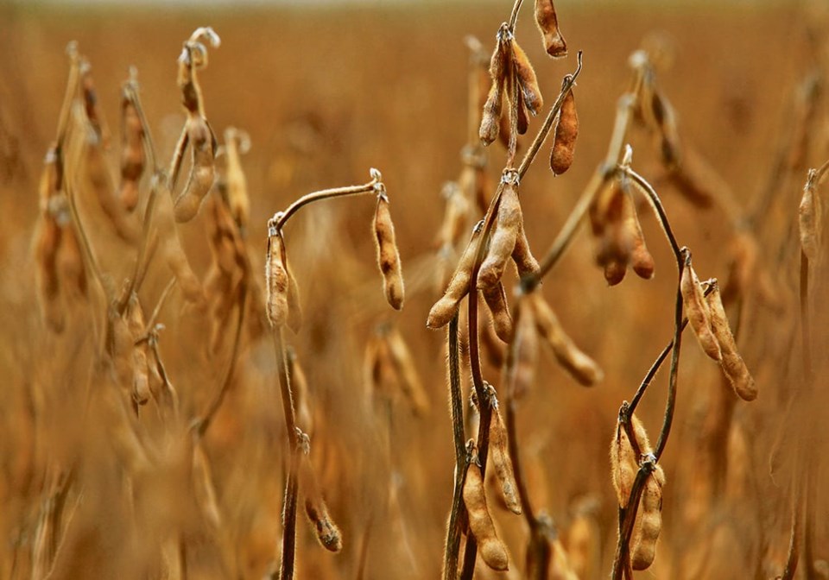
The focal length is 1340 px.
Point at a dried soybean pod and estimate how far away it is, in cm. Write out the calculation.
Pixel: (174, 246)
Endpoints: (155, 180), (196, 305)
Size in pixels = sqrt((196 - 155)**2 + (305 - 180)**2) = 132 px
Physical size ~ 4.9 cm
Depth = focal length * physical size / size in pixels = 1340 * 4.9 / 132 = 49.7 cm
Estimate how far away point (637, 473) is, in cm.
42.4
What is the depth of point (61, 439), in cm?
51.2
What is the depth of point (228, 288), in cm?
52.6
